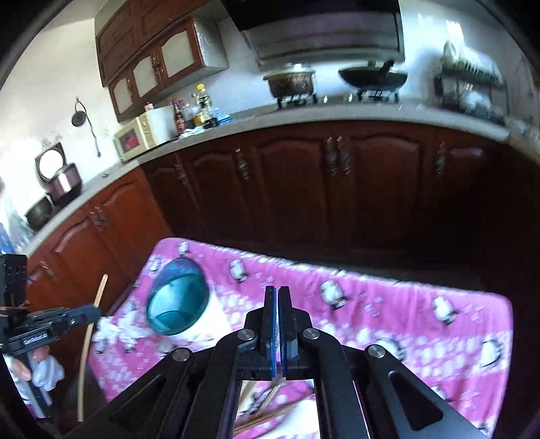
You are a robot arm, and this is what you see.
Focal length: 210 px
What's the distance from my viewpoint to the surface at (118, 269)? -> 103.2 cm
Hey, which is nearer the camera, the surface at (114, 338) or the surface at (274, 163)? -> the surface at (114, 338)
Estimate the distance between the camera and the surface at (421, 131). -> 52.5 cm
